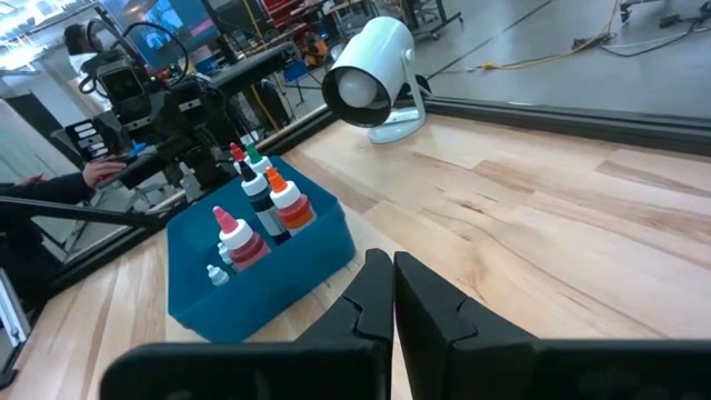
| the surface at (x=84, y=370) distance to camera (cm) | 42 |
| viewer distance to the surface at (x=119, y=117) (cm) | 51 |
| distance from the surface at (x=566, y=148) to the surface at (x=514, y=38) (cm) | 356 |
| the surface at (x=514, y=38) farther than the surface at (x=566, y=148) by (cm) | 298 |
